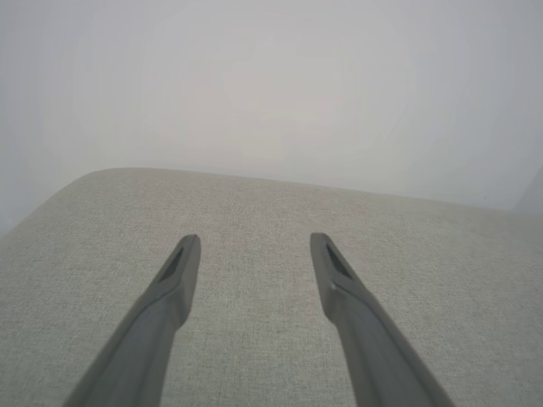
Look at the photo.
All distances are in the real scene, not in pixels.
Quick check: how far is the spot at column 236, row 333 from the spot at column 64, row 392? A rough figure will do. 12 centimeters
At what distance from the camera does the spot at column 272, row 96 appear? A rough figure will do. 57 centimeters
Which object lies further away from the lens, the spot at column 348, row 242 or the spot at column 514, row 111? the spot at column 514, row 111
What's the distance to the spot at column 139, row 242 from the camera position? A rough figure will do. 29 centimeters
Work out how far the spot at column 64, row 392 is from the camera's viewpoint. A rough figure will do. 17 centimeters
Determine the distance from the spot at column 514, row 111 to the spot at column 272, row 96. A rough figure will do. 56 centimeters
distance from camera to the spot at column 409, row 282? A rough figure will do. 29 centimeters
